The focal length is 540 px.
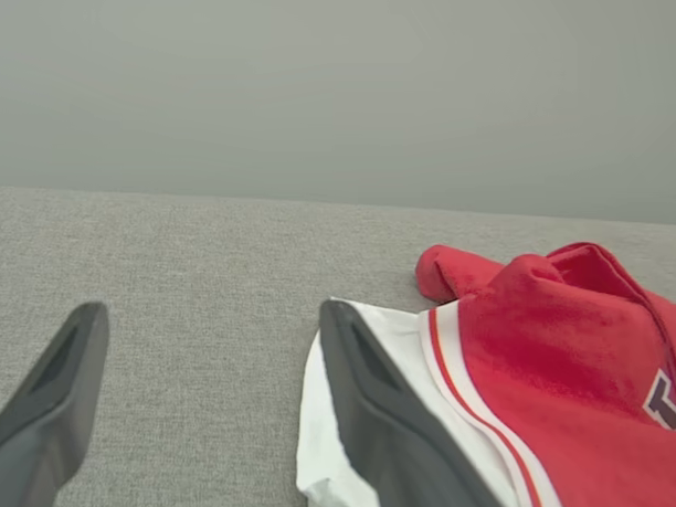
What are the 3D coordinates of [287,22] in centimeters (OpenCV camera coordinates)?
(-5.2, -23.5, 56.3)

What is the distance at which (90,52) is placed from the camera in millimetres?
538

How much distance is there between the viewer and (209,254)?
12.90 inches

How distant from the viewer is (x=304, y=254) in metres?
0.35

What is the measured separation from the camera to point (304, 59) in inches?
23.08

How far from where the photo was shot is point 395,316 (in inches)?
11.92

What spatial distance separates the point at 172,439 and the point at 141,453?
0.01 meters

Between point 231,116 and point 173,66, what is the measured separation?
8.3 centimetres

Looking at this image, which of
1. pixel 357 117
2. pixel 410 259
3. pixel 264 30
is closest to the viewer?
pixel 410 259

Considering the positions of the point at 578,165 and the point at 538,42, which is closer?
the point at 538,42

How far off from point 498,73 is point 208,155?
320mm

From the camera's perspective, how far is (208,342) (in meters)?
0.26

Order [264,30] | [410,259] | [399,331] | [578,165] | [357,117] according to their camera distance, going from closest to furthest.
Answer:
[399,331] → [410,259] → [264,30] → [357,117] → [578,165]

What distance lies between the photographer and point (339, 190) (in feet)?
2.22

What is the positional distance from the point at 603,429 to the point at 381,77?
44.8 centimetres

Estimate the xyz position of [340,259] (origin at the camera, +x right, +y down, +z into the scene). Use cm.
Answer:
(0.1, 0.3, 35.5)

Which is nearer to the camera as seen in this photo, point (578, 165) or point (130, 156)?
point (130, 156)

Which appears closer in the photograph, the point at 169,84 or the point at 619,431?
the point at 619,431

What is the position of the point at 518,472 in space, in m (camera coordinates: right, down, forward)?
(0.065, 0.081, 0.217)

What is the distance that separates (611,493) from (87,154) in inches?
22.94

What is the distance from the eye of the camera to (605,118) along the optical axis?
2.245 feet

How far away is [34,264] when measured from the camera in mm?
280

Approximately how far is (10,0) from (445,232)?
0.48 metres
